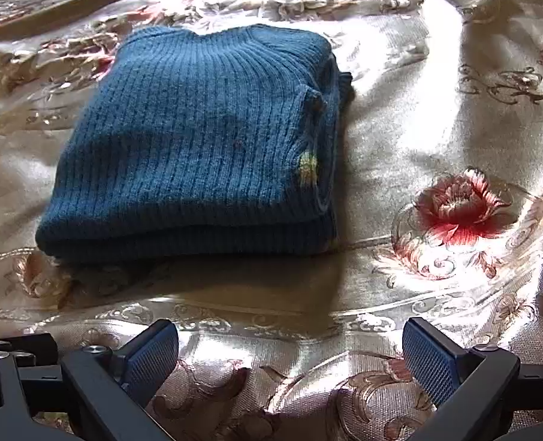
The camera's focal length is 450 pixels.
<question>Does the point at 426,245 lie beyond 10 cm of the camera? True or false?</question>
<answer>true</answer>
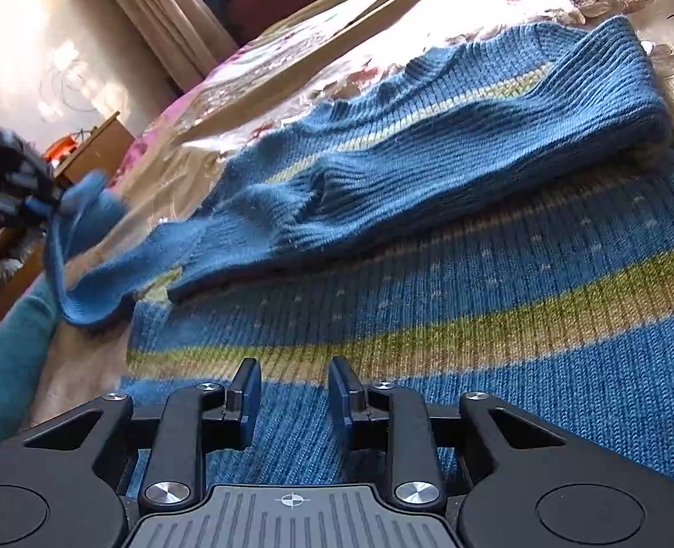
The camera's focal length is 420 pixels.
<question>Does the point at 561,378 lie beyond 7.7 cm of the camera? True or false?</question>
<answer>true</answer>
